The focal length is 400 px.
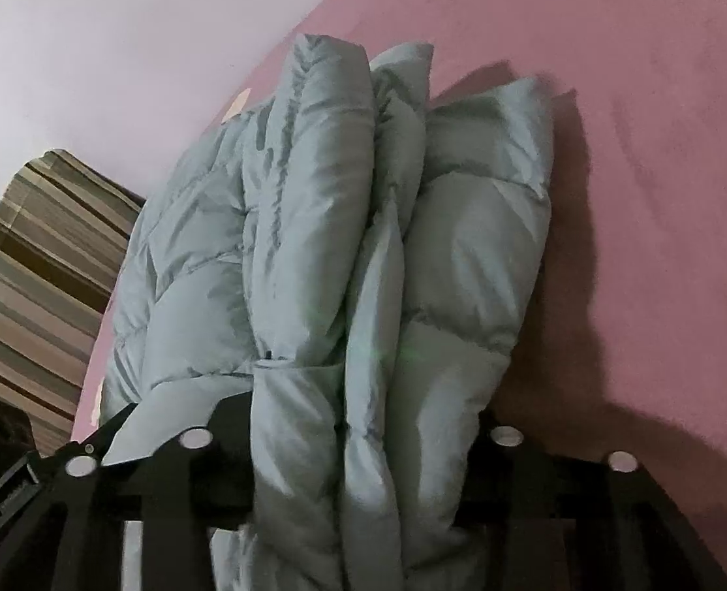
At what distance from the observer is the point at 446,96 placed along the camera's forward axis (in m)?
0.189

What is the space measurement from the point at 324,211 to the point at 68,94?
3.859ft

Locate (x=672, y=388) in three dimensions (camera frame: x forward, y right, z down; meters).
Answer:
(0.073, 0.074, 0.024)

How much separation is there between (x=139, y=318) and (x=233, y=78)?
0.747 m

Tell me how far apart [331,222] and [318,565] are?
76 mm

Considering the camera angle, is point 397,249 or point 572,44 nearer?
point 397,249

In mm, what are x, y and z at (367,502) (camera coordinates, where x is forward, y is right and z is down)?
(74, 1, 42)

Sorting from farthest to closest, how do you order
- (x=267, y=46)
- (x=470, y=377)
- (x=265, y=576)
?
(x=267, y=46), (x=470, y=377), (x=265, y=576)

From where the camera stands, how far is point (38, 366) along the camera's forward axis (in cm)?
82.3

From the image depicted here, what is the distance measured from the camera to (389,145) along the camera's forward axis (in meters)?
0.107

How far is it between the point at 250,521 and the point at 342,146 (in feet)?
0.297

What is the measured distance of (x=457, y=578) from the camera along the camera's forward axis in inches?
2.86

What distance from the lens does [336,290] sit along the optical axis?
0.091 m

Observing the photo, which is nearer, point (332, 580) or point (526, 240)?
point (332, 580)

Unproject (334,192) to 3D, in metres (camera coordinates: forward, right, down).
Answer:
(0.094, -0.007, -0.025)

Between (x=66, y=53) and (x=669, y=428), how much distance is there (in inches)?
46.63

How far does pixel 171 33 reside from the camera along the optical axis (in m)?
0.657

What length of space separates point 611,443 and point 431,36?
25.4 cm

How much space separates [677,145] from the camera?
88mm

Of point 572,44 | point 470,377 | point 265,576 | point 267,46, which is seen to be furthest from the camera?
point 267,46

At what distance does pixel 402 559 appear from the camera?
0.236 ft

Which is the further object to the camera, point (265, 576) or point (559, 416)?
point (559, 416)

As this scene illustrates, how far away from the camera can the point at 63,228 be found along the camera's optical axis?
973mm
